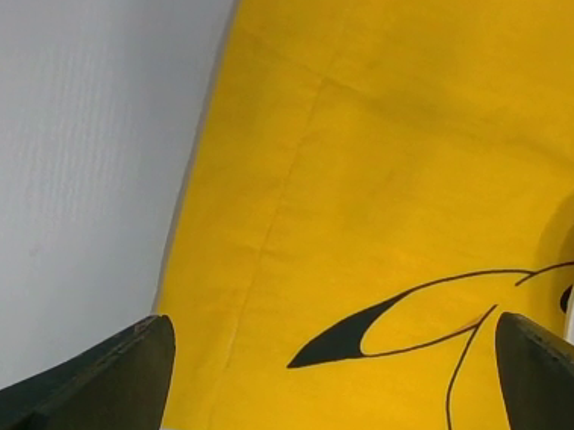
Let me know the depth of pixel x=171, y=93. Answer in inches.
Roughly 10 in.
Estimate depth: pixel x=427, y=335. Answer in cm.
Depth: 30 cm.
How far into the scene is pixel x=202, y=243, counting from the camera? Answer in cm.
I'd estimate 29 cm.
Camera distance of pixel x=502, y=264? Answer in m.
Its depth is about 0.29 m.
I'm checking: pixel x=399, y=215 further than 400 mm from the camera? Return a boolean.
false
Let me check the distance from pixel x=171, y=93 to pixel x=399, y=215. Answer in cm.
My estimate is 12 cm.
